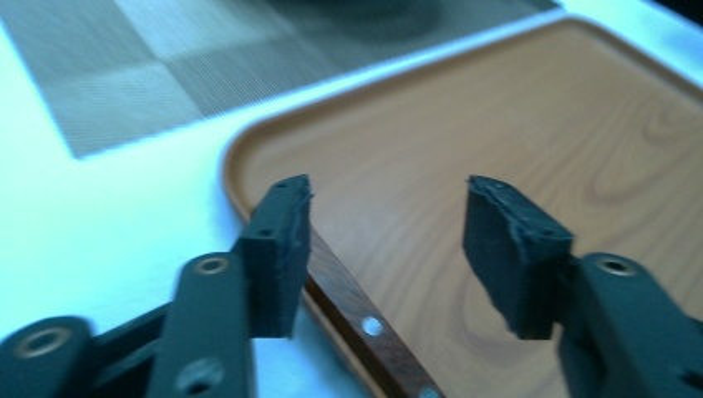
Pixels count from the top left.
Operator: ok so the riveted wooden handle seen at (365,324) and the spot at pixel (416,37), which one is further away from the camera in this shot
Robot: Measured from the camera, the farther of the riveted wooden handle seen at (365,324) and the spot at pixel (416,37) is the spot at pixel (416,37).
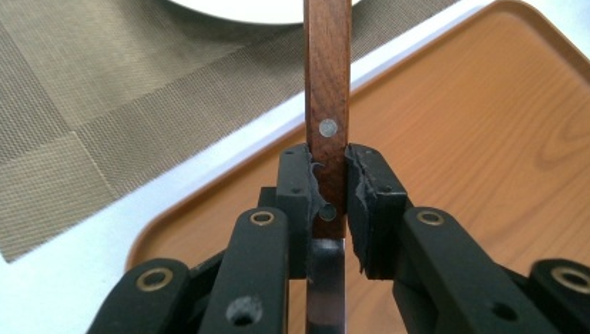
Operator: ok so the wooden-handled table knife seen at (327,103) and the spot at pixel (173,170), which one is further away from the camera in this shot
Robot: Measured from the camera, the farther of the wooden-handled table knife seen at (327,103) and the spot at pixel (173,170) is the spot at pixel (173,170).
